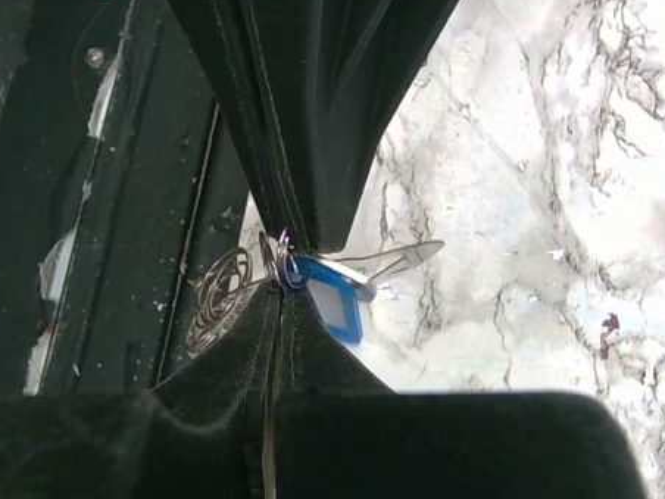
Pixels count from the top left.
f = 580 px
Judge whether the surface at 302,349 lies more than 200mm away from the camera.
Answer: No.
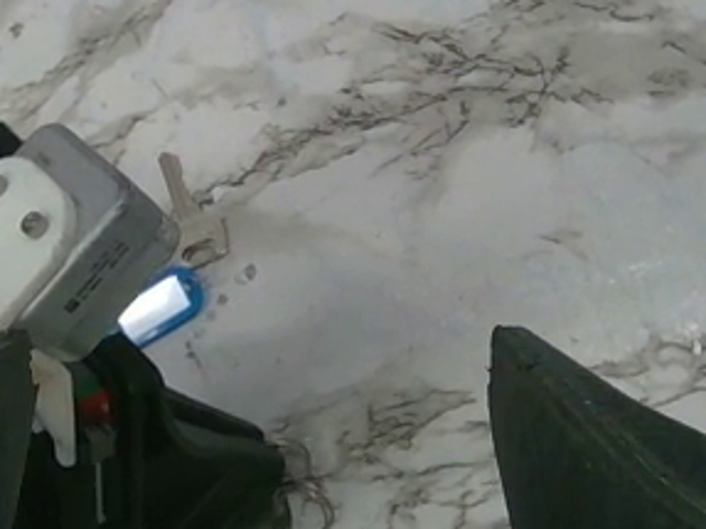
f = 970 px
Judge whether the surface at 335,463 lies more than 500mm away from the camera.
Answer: No.
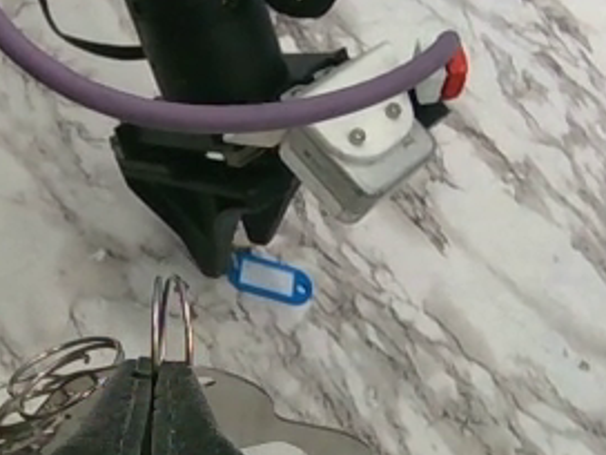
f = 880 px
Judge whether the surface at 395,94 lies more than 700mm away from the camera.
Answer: No.
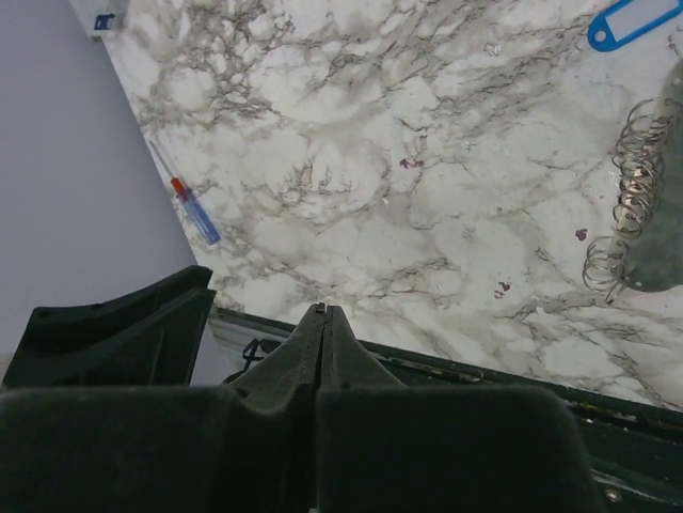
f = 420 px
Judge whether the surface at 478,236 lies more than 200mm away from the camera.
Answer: Yes.
